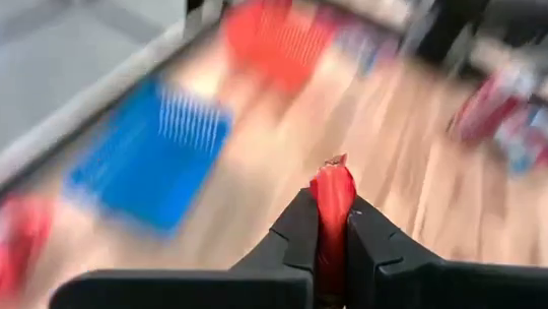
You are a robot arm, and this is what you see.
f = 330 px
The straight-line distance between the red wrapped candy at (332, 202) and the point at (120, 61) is 1867 millimetres.
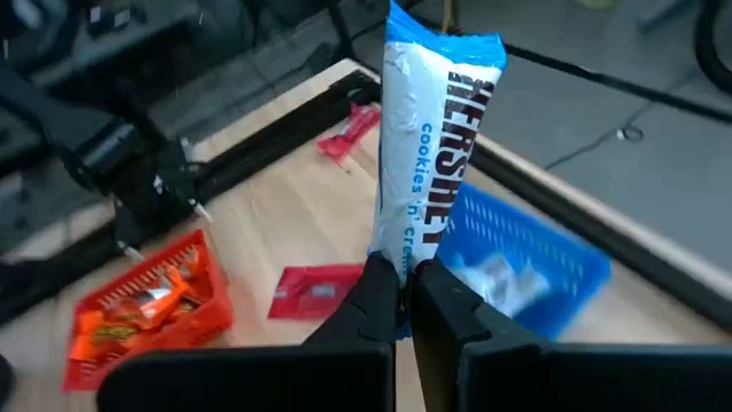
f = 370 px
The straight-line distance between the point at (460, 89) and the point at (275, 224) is 414 millimetres.
